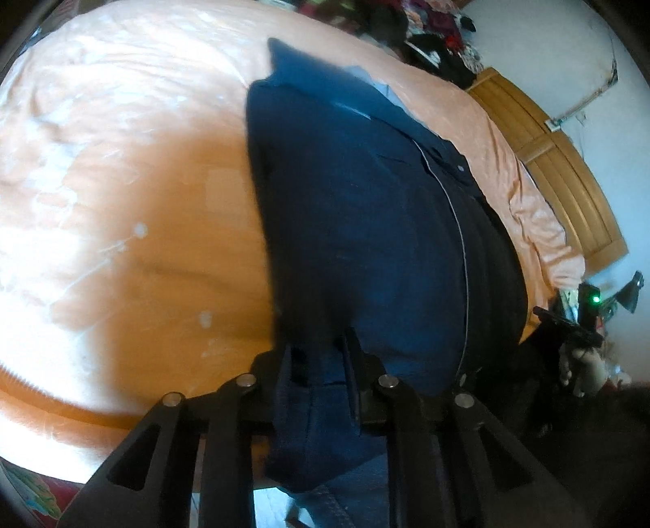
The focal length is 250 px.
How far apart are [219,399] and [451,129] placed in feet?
3.06

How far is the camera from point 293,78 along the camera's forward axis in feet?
0.75

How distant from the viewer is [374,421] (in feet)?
0.21

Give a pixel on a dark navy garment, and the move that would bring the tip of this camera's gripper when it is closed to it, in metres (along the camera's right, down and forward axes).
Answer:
(365, 228), offset (0.031, -0.065, 0.046)

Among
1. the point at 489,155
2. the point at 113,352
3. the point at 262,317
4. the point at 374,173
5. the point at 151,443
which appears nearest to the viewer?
the point at 151,443

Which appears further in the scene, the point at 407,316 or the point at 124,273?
the point at 407,316

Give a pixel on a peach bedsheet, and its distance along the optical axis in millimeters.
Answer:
[122,203], 112 millimeters

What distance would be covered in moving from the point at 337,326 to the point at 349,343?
3.2 centimetres

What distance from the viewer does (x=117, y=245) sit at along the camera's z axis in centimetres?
10.4

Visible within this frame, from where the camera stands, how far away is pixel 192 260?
5.03 inches

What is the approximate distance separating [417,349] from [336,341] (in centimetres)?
7.5

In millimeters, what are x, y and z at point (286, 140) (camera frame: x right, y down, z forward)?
(-29, -105, 182)

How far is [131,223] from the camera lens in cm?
11.3

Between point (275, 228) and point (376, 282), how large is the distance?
7.3cm

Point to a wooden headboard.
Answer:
(560,170)

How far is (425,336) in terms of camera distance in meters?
0.17

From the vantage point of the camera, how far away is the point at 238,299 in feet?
0.44

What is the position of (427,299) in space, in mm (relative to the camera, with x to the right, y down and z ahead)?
(82, 23, 183)

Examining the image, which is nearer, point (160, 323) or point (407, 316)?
point (160, 323)

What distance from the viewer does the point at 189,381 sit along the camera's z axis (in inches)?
4.09
